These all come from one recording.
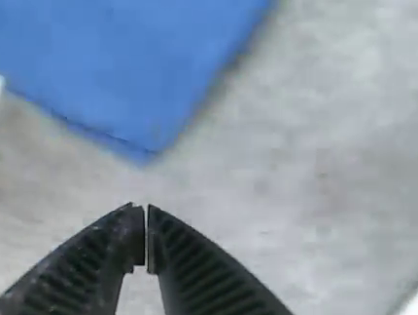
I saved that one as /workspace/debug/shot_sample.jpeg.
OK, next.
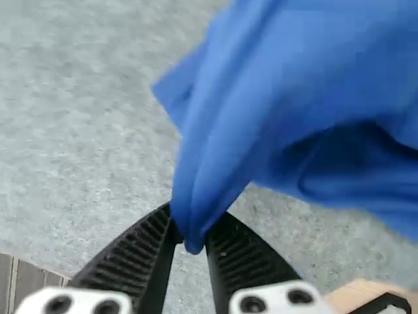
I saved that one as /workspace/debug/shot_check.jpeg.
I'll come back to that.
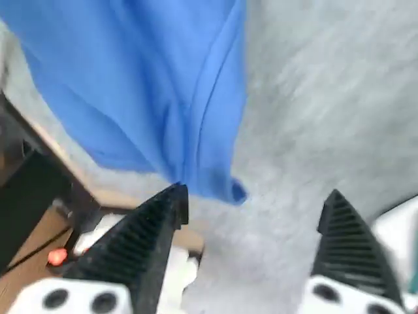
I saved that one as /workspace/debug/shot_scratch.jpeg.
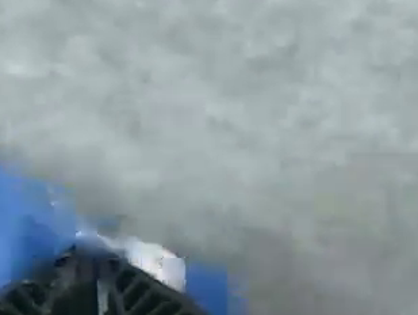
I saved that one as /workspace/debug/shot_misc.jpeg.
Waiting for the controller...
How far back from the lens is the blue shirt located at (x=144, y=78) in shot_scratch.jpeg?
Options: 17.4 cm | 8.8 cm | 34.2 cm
17.4 cm
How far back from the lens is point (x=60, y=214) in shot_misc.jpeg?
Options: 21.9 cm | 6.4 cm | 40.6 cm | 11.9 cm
11.9 cm
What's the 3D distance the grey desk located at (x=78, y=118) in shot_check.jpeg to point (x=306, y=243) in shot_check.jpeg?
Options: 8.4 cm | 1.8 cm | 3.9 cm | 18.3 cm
18.3 cm
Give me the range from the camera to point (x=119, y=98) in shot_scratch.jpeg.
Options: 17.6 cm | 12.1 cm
17.6 cm
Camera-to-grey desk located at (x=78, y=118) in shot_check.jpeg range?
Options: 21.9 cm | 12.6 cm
21.9 cm
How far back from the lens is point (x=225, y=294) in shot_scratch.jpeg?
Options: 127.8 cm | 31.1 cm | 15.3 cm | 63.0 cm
31.1 cm
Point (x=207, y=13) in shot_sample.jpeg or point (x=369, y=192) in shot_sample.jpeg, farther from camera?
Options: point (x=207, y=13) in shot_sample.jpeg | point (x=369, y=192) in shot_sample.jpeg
point (x=369, y=192) in shot_sample.jpeg
